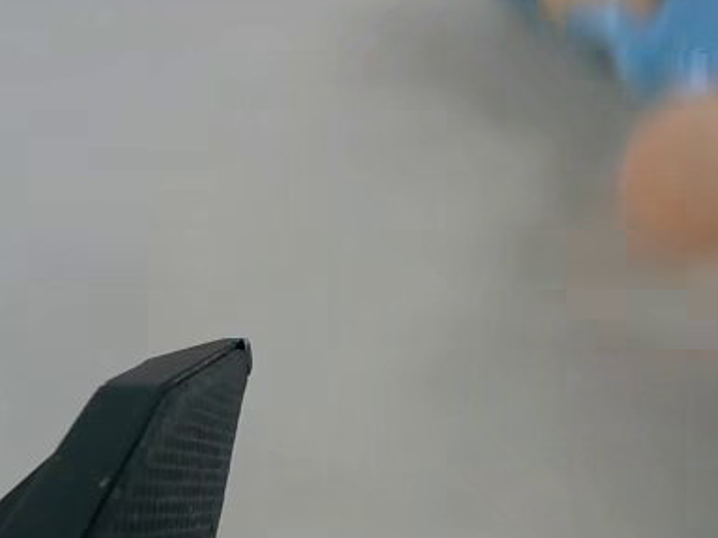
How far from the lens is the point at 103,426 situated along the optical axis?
0.07 metres

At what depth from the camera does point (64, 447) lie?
0.230ft

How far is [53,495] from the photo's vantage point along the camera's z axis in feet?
0.21

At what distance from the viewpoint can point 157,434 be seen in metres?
0.07

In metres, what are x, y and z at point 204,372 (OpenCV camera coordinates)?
(-0.018, 0.012, 0.088)

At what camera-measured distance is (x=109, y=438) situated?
0.07 meters

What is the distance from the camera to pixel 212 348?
10.0 cm

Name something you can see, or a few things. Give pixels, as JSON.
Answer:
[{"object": "loose egg", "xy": [700, 169]}]

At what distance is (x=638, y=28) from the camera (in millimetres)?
220

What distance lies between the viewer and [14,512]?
64mm
